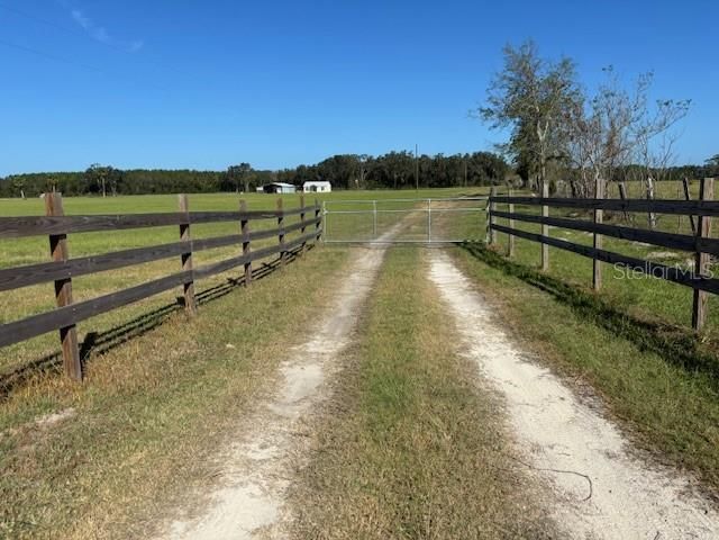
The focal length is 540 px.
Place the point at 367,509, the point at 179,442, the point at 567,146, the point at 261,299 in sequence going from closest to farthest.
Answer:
1. the point at 367,509
2. the point at 179,442
3. the point at 261,299
4. the point at 567,146

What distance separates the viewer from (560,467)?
3316 mm

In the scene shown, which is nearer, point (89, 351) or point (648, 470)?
point (648, 470)

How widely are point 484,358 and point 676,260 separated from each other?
821cm

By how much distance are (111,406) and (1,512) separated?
1506mm

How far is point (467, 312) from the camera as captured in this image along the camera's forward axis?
7.72 meters

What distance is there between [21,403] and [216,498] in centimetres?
235

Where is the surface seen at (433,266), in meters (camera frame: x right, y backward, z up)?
(1.72, -12.73, 0.09)

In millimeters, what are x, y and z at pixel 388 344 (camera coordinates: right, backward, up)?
(314, -5953, -818)

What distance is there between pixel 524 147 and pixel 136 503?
37812 millimetres

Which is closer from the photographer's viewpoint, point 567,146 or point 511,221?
point 511,221

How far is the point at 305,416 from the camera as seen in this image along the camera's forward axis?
414 centimetres

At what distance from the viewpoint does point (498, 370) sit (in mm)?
5172

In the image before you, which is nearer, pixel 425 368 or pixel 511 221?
pixel 425 368

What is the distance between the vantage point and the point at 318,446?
3623mm

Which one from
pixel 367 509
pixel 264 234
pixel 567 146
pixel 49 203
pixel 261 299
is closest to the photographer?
pixel 367 509

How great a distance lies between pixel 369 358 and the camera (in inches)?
217

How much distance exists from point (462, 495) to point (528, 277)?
7.81m

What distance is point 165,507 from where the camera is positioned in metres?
2.92

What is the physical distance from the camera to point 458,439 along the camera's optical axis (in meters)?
3.65

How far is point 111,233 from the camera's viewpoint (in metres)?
26.2

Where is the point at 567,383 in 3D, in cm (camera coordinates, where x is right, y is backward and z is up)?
(182, -476, -99)

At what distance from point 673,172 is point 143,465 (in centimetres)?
2301
